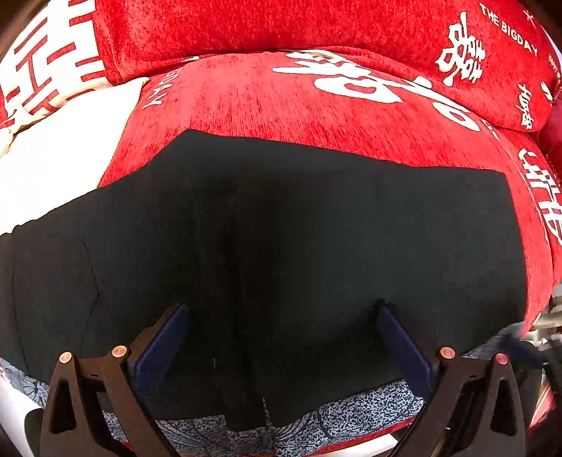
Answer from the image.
Q1. Where along the depth axis is the black fabric pants at pixel (280,228), counting from the camera?
1. 114mm
2. 59mm
A1. 1

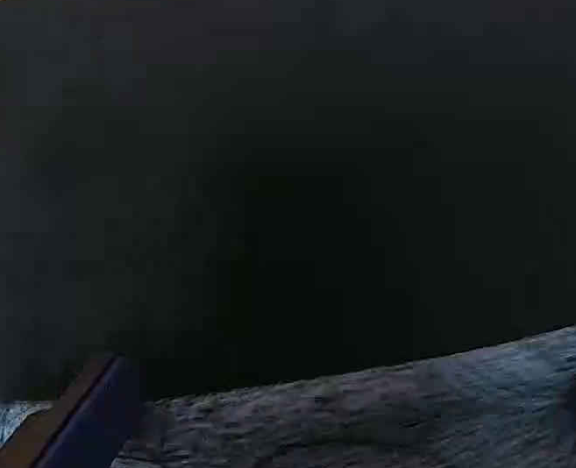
Q2. Where along the depth axis is the point at (141,331), counting from the camera?
1. 123mm
2. 259mm
A2. 1

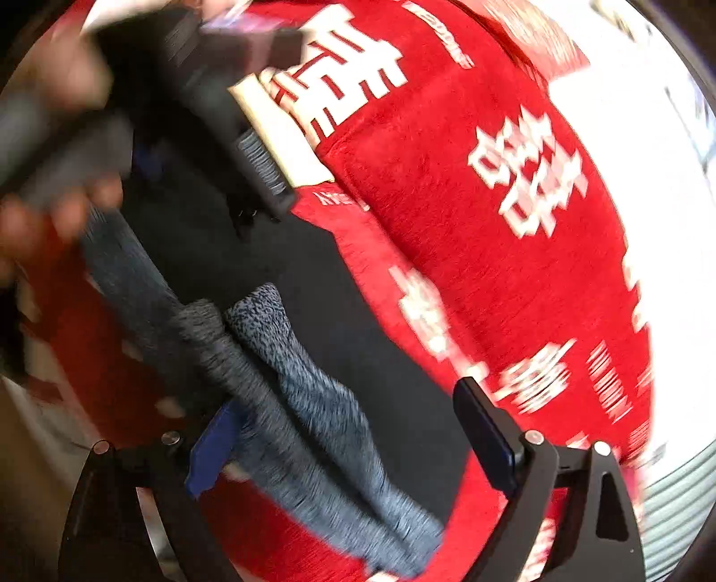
Q3. Where along the depth axis is the point at (298,79), counting from the camera?
1. 249mm
2. 453mm
A3. 2

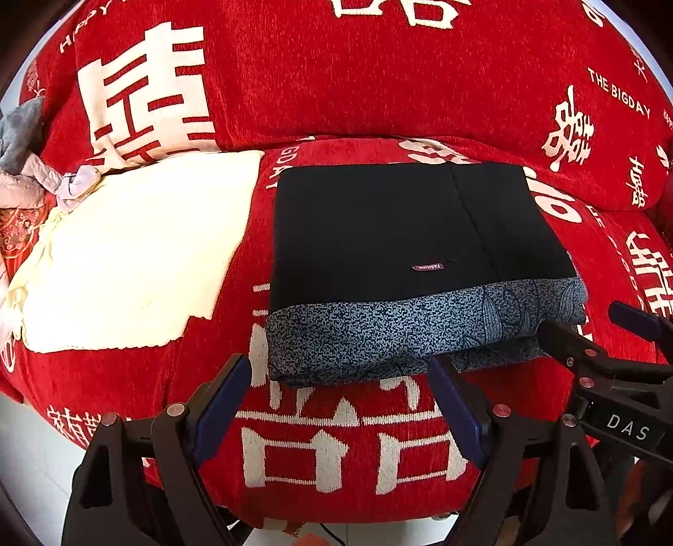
Q4. Where along the depth axis is the point at (311,251), counting from the camera?
1. 321mm
2. 192mm
3. 537mm
4. 897mm
A4. 2

